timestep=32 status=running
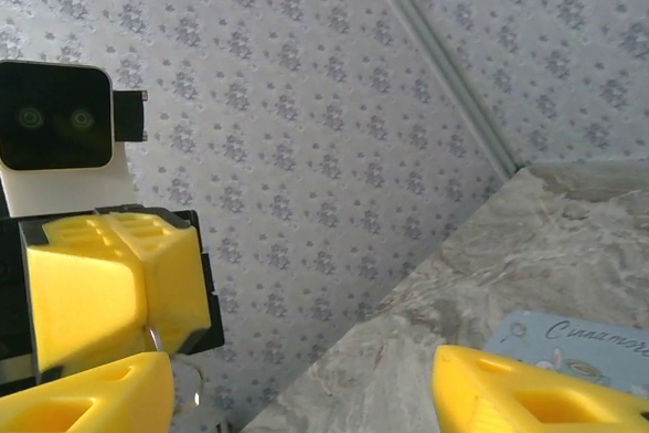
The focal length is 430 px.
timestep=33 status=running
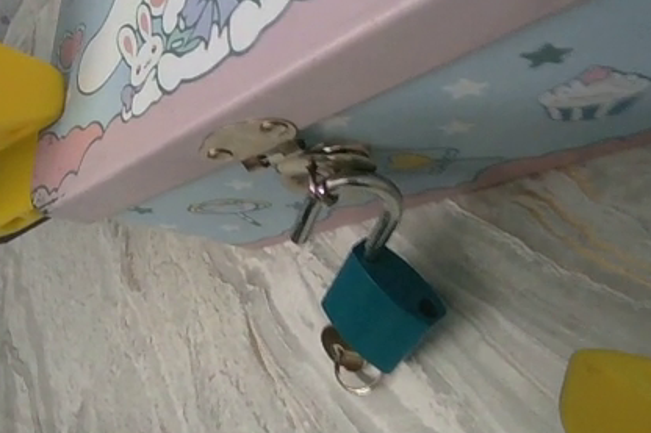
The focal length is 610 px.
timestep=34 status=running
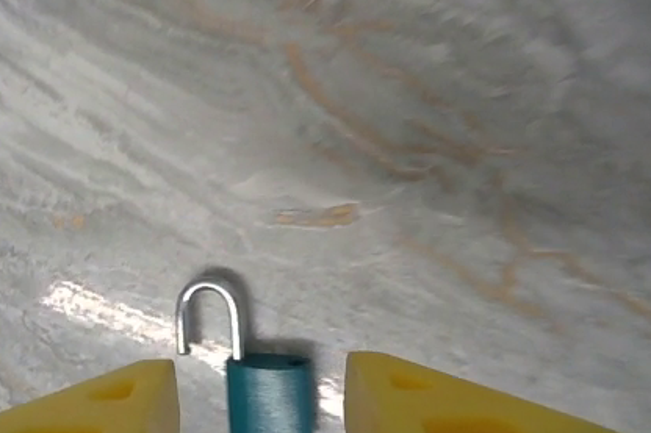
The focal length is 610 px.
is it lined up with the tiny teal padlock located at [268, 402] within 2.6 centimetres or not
no
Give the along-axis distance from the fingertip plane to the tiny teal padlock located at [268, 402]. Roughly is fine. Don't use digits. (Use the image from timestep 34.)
five centimetres
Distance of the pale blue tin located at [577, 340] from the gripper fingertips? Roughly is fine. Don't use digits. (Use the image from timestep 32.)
thirty-four centimetres
